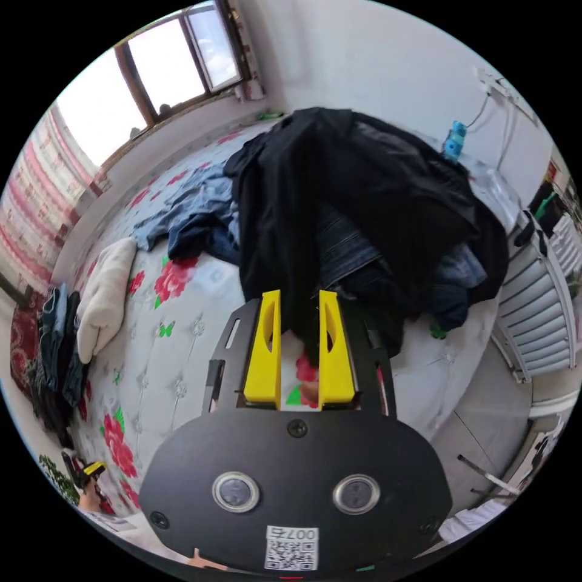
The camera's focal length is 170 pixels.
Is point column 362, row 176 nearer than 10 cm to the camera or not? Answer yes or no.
No
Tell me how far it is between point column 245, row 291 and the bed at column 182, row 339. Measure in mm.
164 mm
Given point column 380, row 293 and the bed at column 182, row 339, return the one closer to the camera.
Point column 380, row 293
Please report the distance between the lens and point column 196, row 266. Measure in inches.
12.8 in
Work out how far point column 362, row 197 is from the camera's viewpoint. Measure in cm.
16.0 cm
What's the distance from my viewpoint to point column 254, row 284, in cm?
21.0 cm
